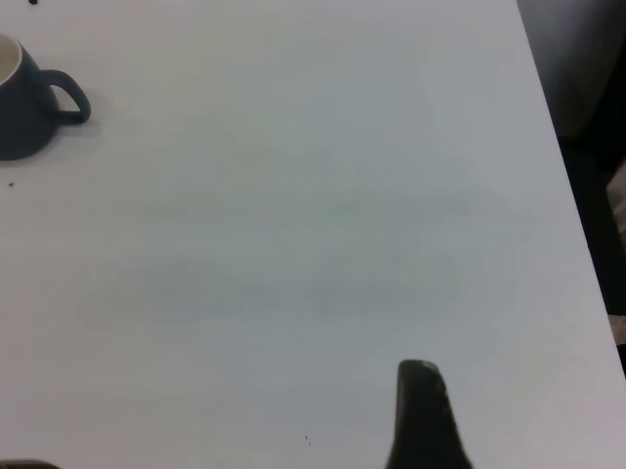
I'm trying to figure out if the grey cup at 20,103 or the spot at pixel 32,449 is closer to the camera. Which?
spot at pixel 32,449

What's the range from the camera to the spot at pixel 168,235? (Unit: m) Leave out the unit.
0.53

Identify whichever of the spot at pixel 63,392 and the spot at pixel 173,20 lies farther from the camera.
spot at pixel 173,20

